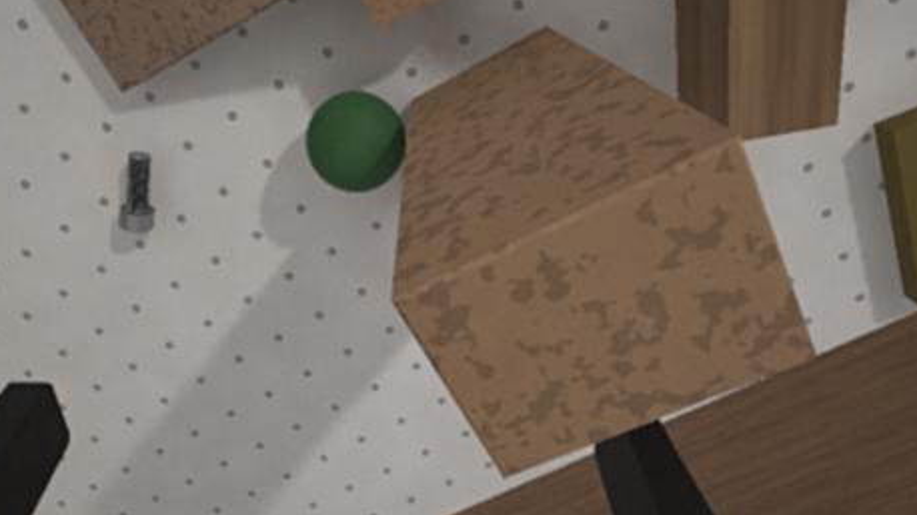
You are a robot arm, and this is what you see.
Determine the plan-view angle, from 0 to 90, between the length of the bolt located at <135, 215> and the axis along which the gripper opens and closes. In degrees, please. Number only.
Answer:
80
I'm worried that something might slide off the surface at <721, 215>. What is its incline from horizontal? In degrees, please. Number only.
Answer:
0
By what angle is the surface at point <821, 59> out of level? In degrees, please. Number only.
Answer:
0
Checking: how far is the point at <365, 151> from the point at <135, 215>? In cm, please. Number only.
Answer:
9.5
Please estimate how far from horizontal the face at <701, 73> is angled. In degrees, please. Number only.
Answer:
90
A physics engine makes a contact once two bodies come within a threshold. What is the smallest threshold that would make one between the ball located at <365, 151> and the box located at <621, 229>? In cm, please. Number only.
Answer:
0.4
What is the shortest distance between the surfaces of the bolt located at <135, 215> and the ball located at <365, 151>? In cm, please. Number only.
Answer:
6.0
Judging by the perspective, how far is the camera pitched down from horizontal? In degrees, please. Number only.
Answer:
65
